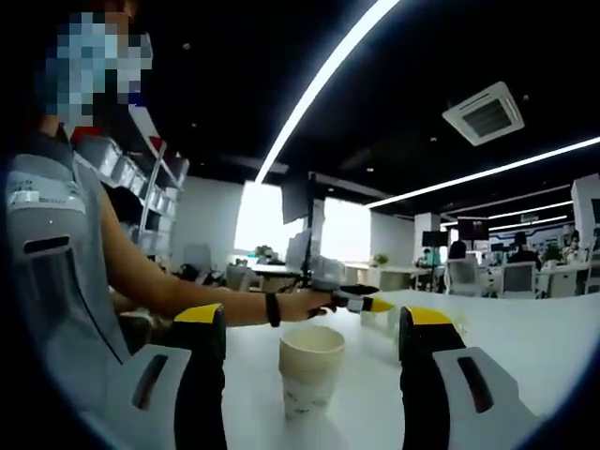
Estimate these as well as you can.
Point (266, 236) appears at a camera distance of 5.18 m.
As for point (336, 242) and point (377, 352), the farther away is point (336, 242).
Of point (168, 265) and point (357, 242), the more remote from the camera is point (357, 242).
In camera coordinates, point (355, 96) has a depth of 2.06 m.
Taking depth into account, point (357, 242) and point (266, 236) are 2.81 m apart.
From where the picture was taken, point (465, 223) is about 2.28 m away.
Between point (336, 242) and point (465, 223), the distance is 3.94 m.
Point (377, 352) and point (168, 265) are 3.46 m apart.
